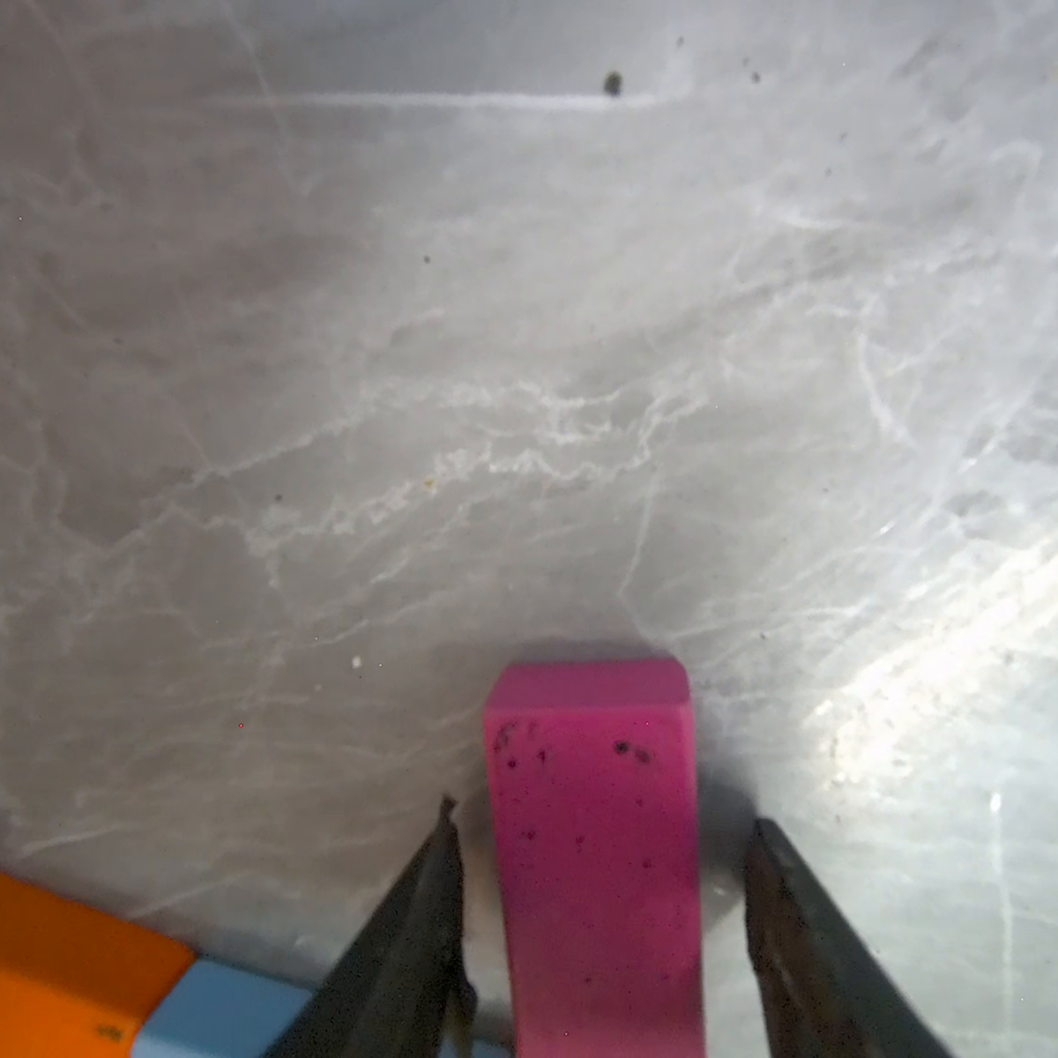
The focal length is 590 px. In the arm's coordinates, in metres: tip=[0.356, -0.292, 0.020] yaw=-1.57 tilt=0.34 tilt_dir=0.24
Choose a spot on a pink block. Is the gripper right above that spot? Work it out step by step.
Pink block: at (589, 733)
Going straight down, the gripper lands at: (609, 855)
Gap right in the picture: about -0.002 m
Gap up in the picture: about 0.026 m
Picture right, in the arm's axes = (cos(yaw), sin(yaw)) = (cos(-1.57), sin(-1.57)) = (0.001, -1.000)
Picture up, in the arm's axes = (-sin(yaw), cos(yaw)) = (1.000, 0.001)
Move = gap right * picture right + gap up * picture up = -0.002 * (0.001, -1.000) + 0.026 * (1.000, 0.001) = (0.026, 0.002) m
Goal = tip + move = (0.356, -0.292) + (0.026, 0.002) = (0.382, -0.290) m
Distance to move = sqrt(0.026^2 + 0.002^2) = 0.026 m
Lined up (within 0.02 m)? 0.026 >= 0.02, so no
